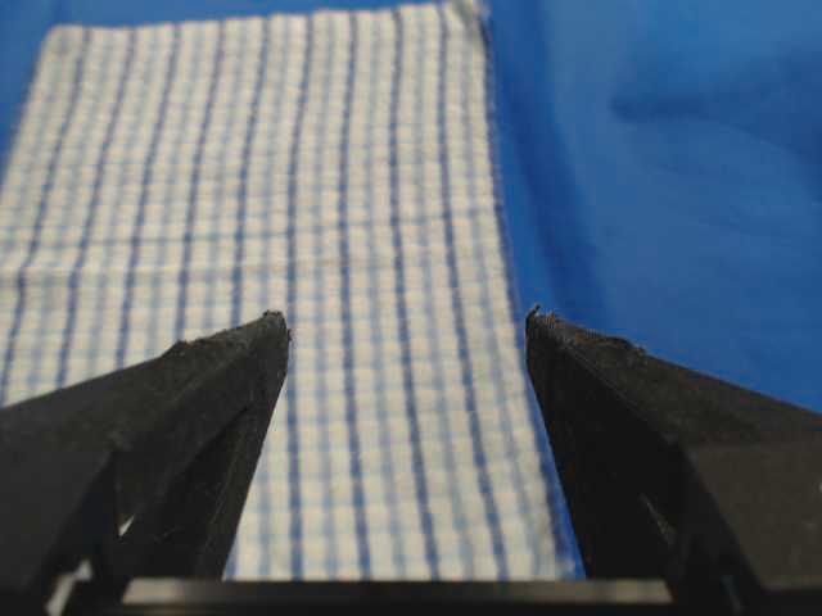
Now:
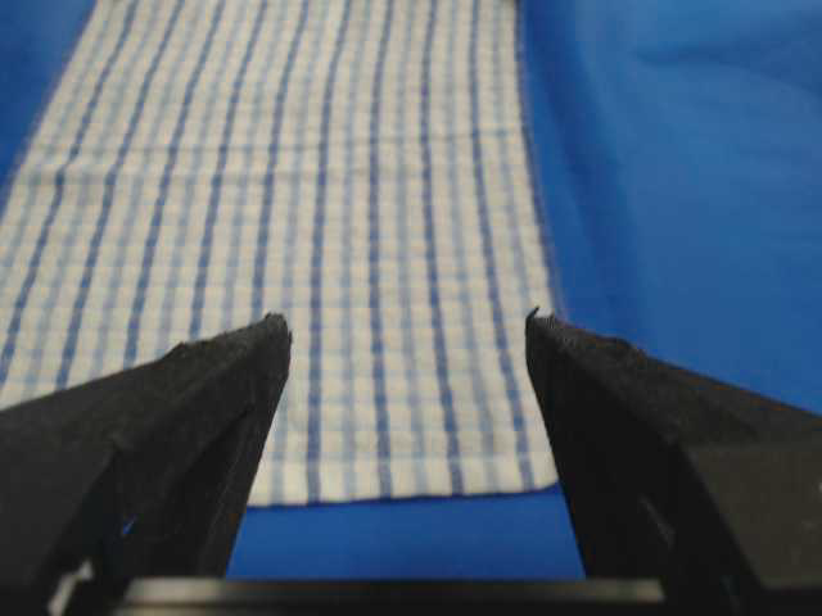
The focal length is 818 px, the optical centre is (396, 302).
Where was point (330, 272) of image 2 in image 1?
[306, 384]
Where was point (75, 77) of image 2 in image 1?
[26, 152]
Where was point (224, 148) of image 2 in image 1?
[188, 237]
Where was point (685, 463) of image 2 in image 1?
on the gripper
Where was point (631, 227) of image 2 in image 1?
[606, 323]
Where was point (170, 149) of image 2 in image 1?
[132, 240]
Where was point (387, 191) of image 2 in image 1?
[359, 286]
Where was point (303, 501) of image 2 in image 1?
out of view
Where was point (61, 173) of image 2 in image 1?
[21, 274]
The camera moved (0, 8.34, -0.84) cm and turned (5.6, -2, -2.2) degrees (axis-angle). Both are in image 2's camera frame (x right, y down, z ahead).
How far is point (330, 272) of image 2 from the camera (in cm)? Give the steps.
In image 1: (306, 384)
Lens distortion: small
With the camera's turn undone = (306, 384) rotated by (-5.6, 2, 2.2) degrees = (329, 462)
Shift in y = 462 - 272 = 190 px
Pixels from centre = 462 - 302 = 160 px
Depth = (focal length * move down - pixels from centre * move ahead) / shift = (818 * 8.34 - 160 * (-0.84)) / 190 = (6822.12 - (-134.4)) / 190 = 6956.52 / 190 = 36.6 cm
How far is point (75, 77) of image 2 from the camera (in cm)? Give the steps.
In image 1: (26, 152)
Lens distortion: small
With the camera's turn undone = (26, 152) rotated by (-5.6, 2, 2.2) degrees = (69, 222)
Shift in y = 222 - 77 = 145 px
Pixels from centre = 222 - 302 = -80 px
Depth = (focal length * move down - pixels from centre * move ahead) / shift = (818 * 8.34 - (-80) * (-0.84)) / 145 = (6822.12 - 67.2) / 145 = 6754.92 / 145 = 46.6 cm
